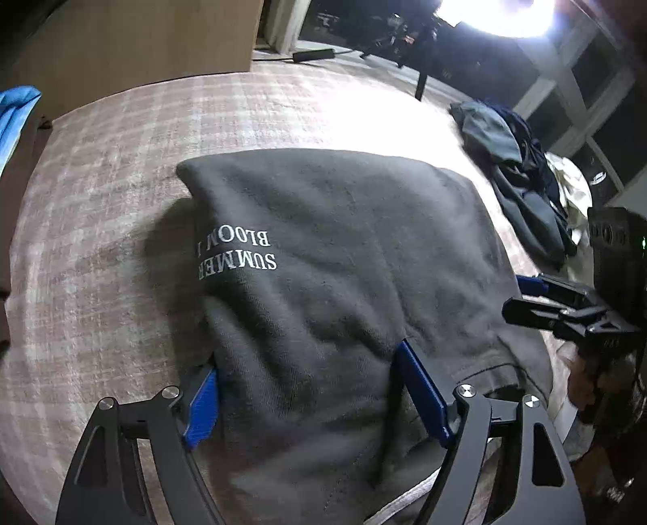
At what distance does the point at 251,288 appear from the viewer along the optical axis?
0.316 feet

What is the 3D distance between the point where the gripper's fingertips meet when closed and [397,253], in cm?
6.2

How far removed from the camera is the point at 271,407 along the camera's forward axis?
0.09 m

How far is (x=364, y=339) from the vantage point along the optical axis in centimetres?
11.0

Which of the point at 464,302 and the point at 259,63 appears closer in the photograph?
the point at 464,302

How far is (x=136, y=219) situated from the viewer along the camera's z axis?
0.421 ft

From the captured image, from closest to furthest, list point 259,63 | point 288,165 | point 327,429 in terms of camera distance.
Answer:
point 327,429
point 288,165
point 259,63

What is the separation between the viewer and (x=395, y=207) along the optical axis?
140mm

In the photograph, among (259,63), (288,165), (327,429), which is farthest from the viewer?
(259,63)

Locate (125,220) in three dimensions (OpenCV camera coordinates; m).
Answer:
(-0.130, -0.035, 0.126)

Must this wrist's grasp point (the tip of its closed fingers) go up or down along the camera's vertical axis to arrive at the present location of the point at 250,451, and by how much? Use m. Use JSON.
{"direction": "down", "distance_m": 0.045}

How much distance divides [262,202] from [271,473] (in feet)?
0.43

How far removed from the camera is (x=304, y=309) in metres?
0.10

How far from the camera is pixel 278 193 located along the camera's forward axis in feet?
0.39

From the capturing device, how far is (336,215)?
0.407ft

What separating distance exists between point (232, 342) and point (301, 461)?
0.208 feet

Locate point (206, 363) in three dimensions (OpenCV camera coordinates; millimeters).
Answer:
(-48, 38, 91)

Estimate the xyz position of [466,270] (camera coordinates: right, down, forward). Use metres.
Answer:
(0.098, -0.001, 0.146)

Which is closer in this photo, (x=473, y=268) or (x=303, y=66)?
(x=473, y=268)

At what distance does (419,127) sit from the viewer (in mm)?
284

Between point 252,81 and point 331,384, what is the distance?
0.32m

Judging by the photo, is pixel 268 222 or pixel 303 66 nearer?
pixel 268 222

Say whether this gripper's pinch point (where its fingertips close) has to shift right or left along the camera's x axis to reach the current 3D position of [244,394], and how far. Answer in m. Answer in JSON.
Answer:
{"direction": "left", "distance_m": 0.030}

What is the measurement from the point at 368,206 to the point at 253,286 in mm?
77

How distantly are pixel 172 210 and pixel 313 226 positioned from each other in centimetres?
9.7

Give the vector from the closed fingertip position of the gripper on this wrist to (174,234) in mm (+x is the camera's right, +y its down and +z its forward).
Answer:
(-90, -58, 2)

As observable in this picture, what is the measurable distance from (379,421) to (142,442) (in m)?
0.13
